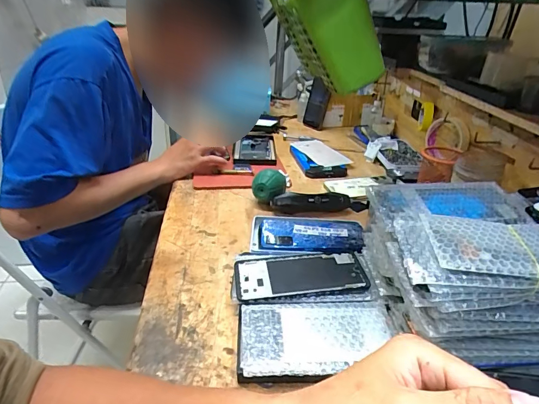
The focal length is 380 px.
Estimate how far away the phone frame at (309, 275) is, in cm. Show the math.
Opposite edges: (233, 285), (364, 269)
Actual size parallel to the image plane: about 16.7 cm
Size in the image = sqrt((364 - 233)^2 + (285 - 269)^2) = 132 px
Depth = focal length * actual size / size in the image = 380 * 16.7 / 132 = 48.1 cm
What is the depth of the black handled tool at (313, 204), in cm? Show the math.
Opposite edges: (269, 203), (368, 203)
Actual size parallel to the image plane: about 17.7 cm
Size in the image = 368 - 269 = 99 px
Depth = focal length * actual size / size in the image = 380 * 17.7 / 99 = 67.9 cm
